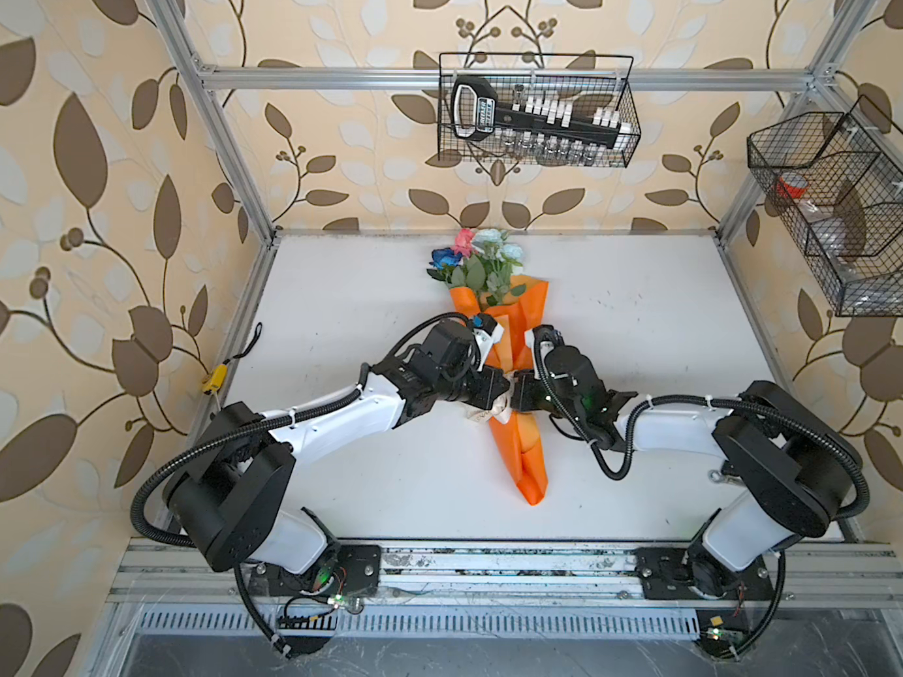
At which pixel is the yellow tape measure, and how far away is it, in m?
(217, 379), 0.991 m
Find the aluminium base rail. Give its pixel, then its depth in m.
(428, 593), 0.741 m
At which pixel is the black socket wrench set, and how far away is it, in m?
(538, 122), 0.857 m
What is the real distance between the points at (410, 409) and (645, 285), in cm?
72.4
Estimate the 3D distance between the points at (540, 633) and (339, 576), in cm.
31.2
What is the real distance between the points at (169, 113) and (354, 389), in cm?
69.5
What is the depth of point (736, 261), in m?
1.233
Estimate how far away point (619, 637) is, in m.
0.703
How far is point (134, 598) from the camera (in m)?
0.736
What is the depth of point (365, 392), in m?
0.580
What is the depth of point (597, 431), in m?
0.680
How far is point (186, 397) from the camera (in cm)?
95.7
